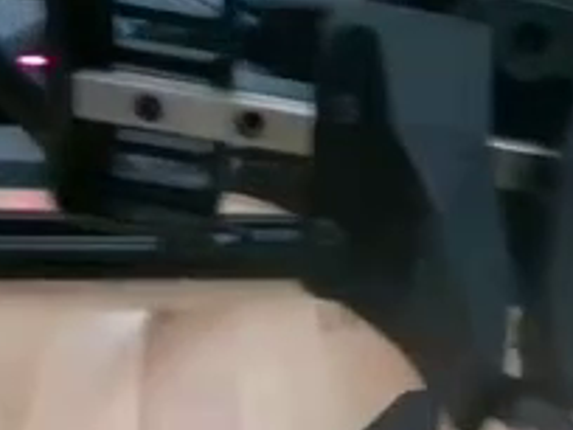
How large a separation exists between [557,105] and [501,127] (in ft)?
0.038

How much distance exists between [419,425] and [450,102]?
0.069 m

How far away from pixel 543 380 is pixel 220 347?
14.89 inches

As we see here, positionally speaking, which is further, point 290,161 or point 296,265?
point 296,265

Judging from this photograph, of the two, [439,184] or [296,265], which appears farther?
[296,265]

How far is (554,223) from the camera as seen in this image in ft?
0.420

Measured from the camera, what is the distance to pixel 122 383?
1.438ft

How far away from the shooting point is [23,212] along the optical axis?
606 mm

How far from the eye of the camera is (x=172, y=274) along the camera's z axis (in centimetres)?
56.6

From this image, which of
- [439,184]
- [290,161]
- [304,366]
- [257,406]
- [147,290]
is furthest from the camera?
[147,290]

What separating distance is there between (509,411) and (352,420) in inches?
12.37

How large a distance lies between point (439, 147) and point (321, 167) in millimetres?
33

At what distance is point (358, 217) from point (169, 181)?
0.054 m

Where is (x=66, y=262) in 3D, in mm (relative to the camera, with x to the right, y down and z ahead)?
(-125, 29, 558)

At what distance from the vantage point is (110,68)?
19.0 cm

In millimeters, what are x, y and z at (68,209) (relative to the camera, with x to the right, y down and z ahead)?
(-43, -1, 197)

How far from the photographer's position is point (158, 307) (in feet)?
1.712

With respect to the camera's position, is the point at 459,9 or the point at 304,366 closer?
the point at 459,9

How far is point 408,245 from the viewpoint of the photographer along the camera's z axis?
0.132 m

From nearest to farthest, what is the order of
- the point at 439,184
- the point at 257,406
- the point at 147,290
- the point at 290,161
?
the point at 439,184 < the point at 290,161 < the point at 257,406 < the point at 147,290

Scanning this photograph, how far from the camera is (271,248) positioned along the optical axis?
0.571 meters

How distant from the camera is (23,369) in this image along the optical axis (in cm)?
44.9

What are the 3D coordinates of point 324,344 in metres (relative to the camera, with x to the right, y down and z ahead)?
(0.021, 0.069, 0.483)
